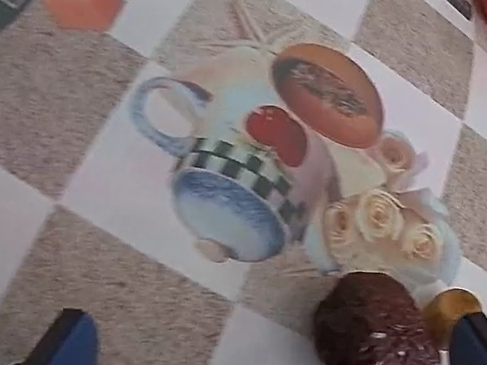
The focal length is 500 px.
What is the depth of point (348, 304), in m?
0.149
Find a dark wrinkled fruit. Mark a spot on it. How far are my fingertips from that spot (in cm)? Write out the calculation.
Where the fingertips would meet: pixel (269, 305), depth: about 13.1 cm
Dark wrinkled fruit: pixel (372, 341), depth: about 14.1 cm
Ahead = object depth - fingertip depth = 14.1 - 13.1 = 1.0 cm
Right of the fingertips: about 3.1 cm
Down from the fingertips: about 1.5 cm
Total distance = sqrt(ahead^2 + right^2 + down^2) = sqrt(1.0^2 + 3.1^2 + 1.5^2) = 3.6 cm
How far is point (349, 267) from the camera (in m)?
0.180
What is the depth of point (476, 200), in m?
0.216
